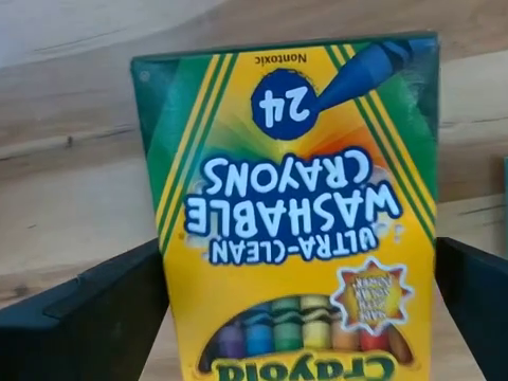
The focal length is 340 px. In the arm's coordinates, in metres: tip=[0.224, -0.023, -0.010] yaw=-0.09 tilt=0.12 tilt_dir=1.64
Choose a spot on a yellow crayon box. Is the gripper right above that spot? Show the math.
Yellow crayon box: pixel (295, 201)
Where the gripper would land: (313, 253)
Offset right in the picture ~ -0.005 m
Offset up in the picture ~ 0.022 m
Picture right, in the arm's axes = (cos(yaw), sin(yaw)) = (cos(-0.09), sin(-0.09)) = (0.996, -0.090)
Picture up, in the arm's axes = (-sin(yaw), cos(yaw)) = (0.090, 0.996)
Move = offset right * picture right + offset up * picture up = -0.005 * (0.996, -0.090) + 0.022 * (0.090, 0.996) = (-0.003, 0.022) m
New position = tip + move = (0.224, -0.023) + (-0.003, 0.022) = (0.221, -0.001) m
Length of the move = sqrt((-0.003)**2 + 0.022**2) = 0.022 m
Lined up (within 0.02 m)? 0.022 >= 0.02, so no
